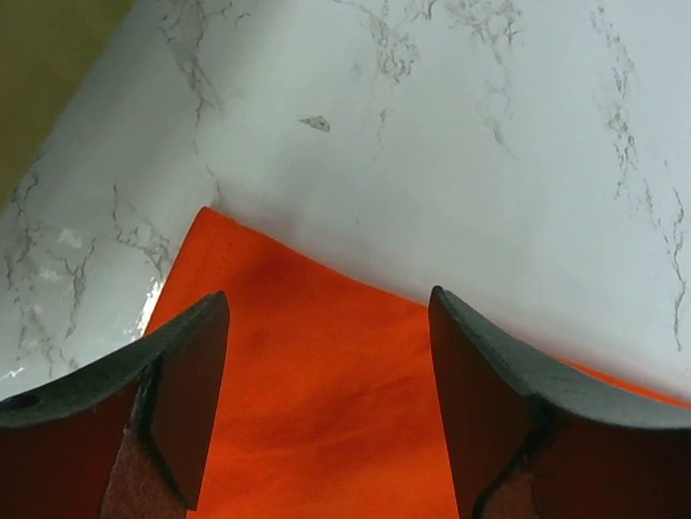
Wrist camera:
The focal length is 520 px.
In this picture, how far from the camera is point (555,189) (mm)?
approx. 221 mm
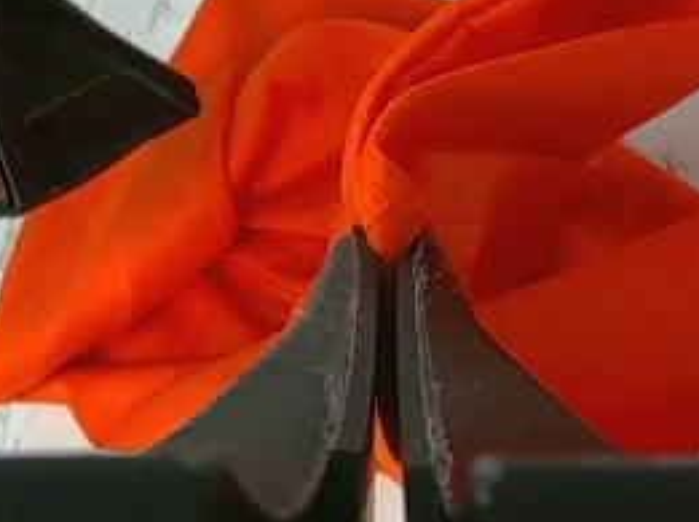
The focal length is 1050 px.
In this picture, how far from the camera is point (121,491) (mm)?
approx. 36 mm
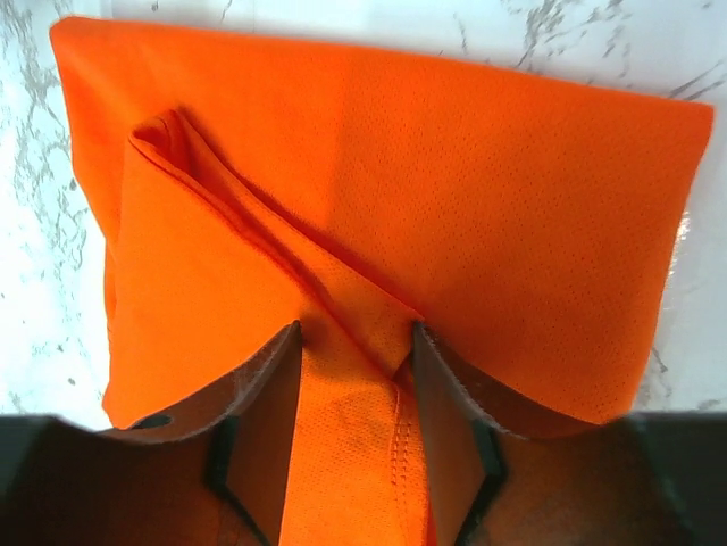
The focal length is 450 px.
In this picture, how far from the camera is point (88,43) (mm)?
approx. 168 mm
